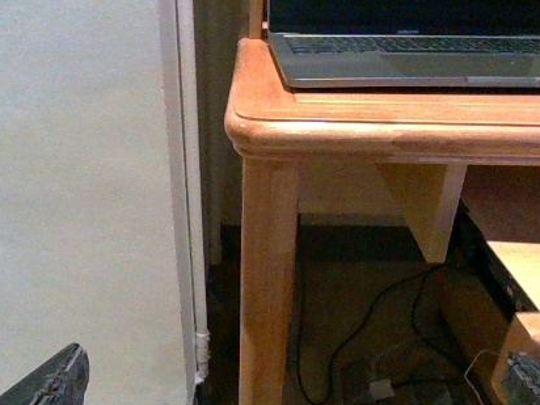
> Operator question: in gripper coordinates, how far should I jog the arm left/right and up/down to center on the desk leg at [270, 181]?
right 0.6 centimeters; down 5.6 centimeters
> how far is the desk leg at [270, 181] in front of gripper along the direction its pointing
roughly 23.8 centimeters
